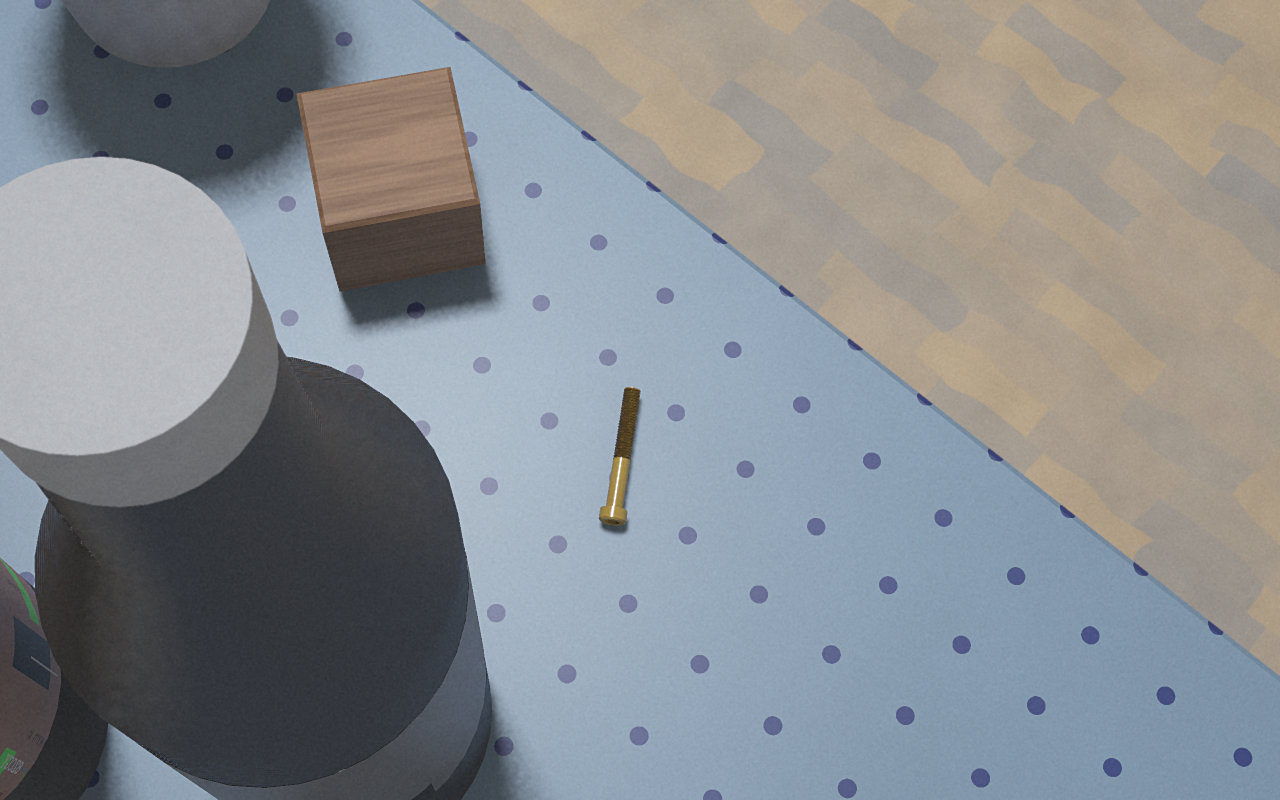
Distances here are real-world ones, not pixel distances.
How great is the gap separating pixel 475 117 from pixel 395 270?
0.047 metres

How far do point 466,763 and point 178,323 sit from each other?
20.3 centimetres

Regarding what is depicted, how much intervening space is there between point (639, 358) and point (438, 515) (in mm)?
169

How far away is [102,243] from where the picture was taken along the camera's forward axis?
169mm

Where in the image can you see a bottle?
(226,509)

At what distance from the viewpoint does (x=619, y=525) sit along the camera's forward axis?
1.312ft

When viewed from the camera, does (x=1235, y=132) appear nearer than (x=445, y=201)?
No

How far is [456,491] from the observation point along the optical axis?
0.402 meters

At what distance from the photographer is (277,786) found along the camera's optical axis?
0.266 meters

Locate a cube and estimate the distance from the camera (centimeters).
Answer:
[393, 178], 38.9 centimeters

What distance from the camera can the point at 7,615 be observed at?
12.31 inches

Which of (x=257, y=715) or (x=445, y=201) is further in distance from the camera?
(x=445, y=201)

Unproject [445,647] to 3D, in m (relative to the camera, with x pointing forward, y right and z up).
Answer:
(0.261, -0.028, -0.036)

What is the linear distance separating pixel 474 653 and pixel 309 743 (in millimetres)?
63

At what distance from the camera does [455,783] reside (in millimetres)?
356

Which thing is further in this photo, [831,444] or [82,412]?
[831,444]

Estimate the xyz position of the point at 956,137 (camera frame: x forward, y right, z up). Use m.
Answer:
(1.341, 0.237, 0.197)

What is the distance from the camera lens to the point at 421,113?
1.294 feet

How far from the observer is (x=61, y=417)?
163 mm
